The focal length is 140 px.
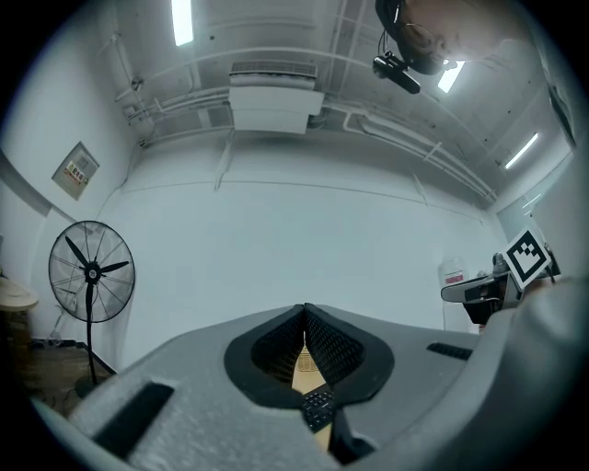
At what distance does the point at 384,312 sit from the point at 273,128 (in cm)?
211.9

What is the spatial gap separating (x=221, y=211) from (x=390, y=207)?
1705 millimetres

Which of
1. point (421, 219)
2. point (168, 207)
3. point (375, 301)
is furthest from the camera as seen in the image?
point (421, 219)

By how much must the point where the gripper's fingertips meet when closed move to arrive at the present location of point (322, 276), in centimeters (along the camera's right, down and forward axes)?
(17.1, 24.6, 86.7)

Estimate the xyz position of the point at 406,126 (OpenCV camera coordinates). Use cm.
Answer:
(135.7, -136.6, 120.3)

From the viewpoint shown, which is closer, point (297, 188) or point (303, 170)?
point (297, 188)

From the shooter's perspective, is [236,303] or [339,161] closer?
[236,303]

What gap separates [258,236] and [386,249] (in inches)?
44.26

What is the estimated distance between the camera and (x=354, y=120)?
1368 millimetres

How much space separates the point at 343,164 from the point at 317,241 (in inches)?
44.78

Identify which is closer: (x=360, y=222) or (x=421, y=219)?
(x=360, y=222)

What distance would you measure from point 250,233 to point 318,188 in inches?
30.62

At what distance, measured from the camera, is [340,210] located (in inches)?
48.89

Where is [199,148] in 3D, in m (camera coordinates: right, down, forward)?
(-1.280, -1.129, 1.410)

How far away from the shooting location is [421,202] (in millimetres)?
1510

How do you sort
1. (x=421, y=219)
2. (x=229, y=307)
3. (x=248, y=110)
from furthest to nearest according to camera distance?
(x=421, y=219) > (x=248, y=110) > (x=229, y=307)

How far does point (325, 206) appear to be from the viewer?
1237 mm

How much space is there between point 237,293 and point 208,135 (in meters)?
2.089

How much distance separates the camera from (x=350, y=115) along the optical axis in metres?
1.167

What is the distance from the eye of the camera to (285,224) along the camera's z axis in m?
1.116

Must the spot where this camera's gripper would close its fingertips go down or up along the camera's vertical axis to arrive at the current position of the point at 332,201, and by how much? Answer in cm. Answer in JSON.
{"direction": "up", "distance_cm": 36.9}

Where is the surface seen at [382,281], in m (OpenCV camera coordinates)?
(0.693, 0.384, 1.009)

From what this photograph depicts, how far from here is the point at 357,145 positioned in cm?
183.1

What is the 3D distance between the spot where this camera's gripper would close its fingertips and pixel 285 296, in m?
0.865

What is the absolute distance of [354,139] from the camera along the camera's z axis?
190.6 centimetres

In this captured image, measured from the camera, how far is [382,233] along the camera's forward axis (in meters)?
1.202

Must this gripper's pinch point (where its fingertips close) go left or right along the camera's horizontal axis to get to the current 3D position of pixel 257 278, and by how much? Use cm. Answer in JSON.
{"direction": "left", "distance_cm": 28.8}
